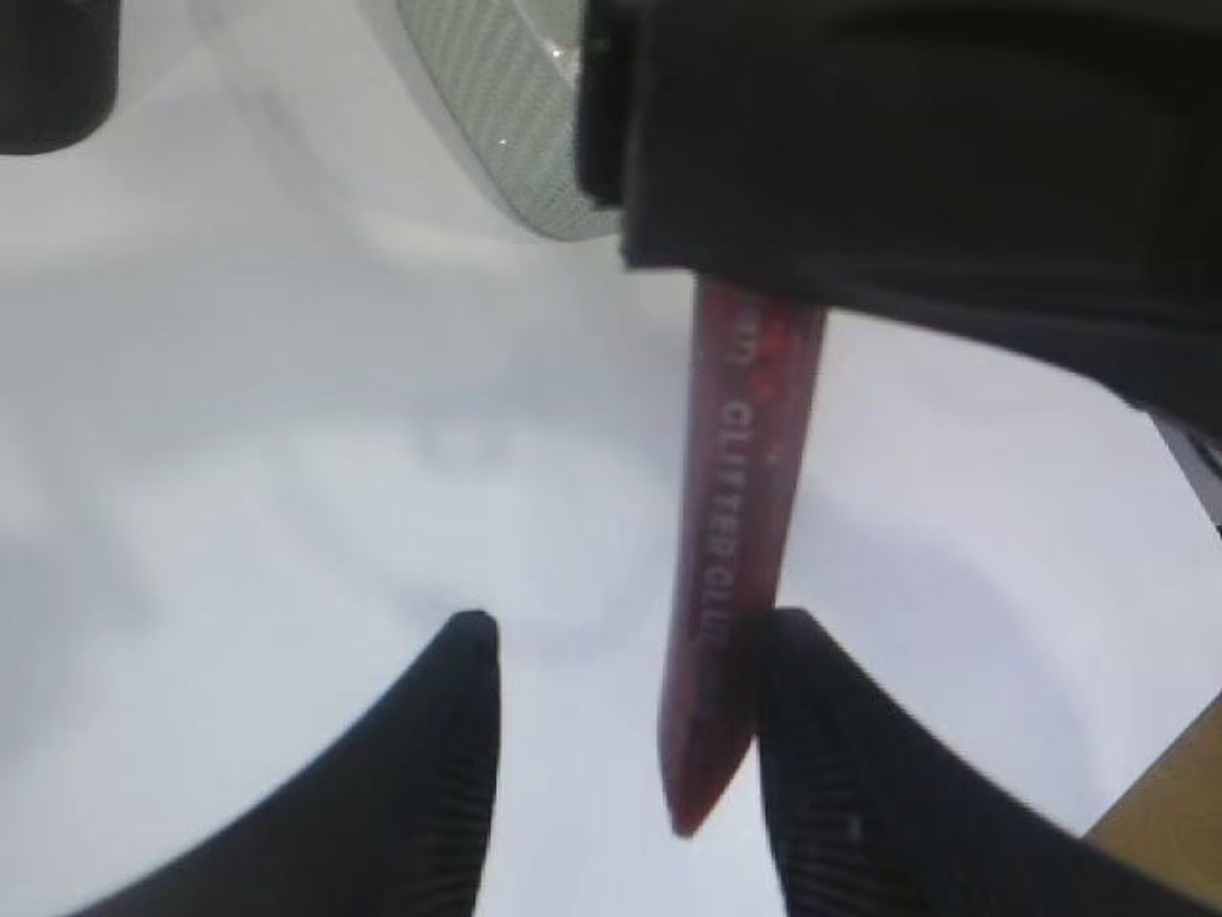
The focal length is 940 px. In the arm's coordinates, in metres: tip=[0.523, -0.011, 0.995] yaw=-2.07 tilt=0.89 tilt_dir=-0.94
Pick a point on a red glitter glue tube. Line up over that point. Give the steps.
Red glitter glue tube: at (736, 575)
Where the gripper would land: (281, 776)
Gap right in the picture ≈ 0.007 m
Gap up in the picture ≈ 0.011 m
Picture right, in the arm's axes = (cos(yaw), sin(yaw)) = (cos(-2.07), sin(-2.07)) = (-0.479, -0.878)
Picture up, in the arm's axes = (-sin(yaw), cos(yaw)) = (0.878, -0.479)
Move = gap right · picture right + gap up · picture up = 0.007 · (-0.479, -0.878) + 0.011 · (0.878, -0.479) = (0.006, -0.011) m
New position = tip + move = (0.523, -0.011) + (0.006, -0.011) = (0.529, -0.022) m
Length of the move = √(0.006² + (-0.011)²) = 0.013 m
Already lined up (within 0.02 m)? 0.013 < 0.02, so yes
